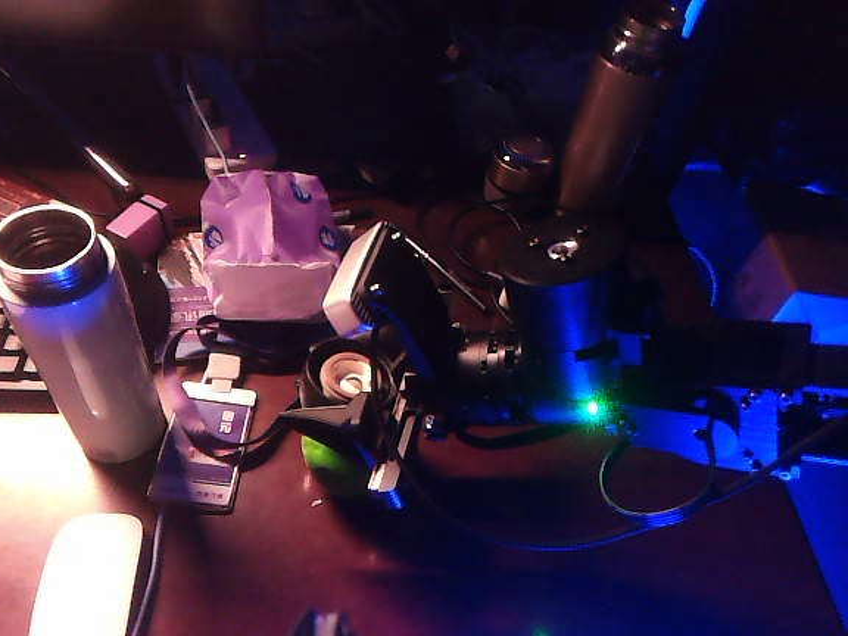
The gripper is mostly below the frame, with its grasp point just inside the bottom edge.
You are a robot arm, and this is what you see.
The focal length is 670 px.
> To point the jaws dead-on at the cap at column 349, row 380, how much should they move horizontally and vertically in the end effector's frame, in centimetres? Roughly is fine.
left: 2 centimetres; down: 15 centimetres
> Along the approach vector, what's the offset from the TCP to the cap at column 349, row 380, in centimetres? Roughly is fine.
31 centimetres
